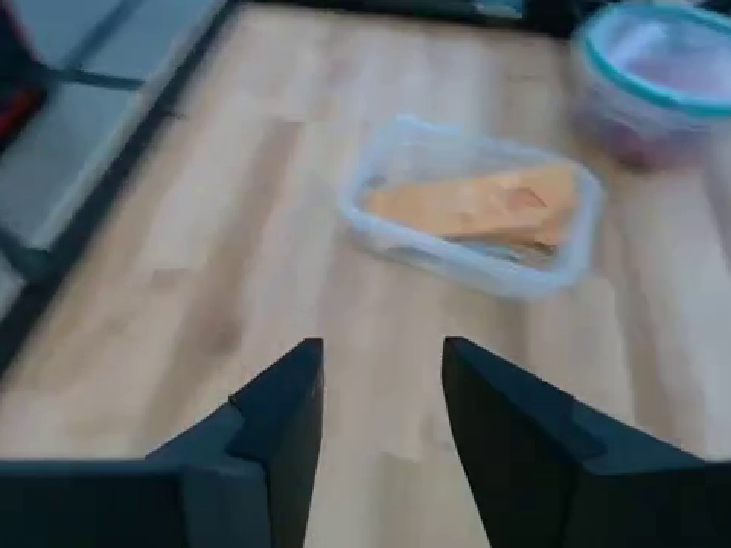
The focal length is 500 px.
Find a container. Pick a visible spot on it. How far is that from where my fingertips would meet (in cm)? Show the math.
Where the fingertips would meet: pixel (389, 364), depth ~ 11.0 cm
Container: pixel (419, 152), depth ~ 45.1 cm
Ahead = object depth - fingertip depth = 45.1 - 11.0 = 34.1 cm
Right of the fingertips ~ 5.9 cm
Down from the fingertips ~ -13.4 cm
Total distance = sqrt(ahead**2 + right**2 + down**2) = sqrt(34.1**2 + 5.9**2 + (-13.4)**2) = 37.1 cm
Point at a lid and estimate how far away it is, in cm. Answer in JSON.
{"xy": [686, 58], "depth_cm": 42.9}
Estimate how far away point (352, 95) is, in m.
0.507
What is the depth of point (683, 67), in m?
0.425
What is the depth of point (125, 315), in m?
0.353
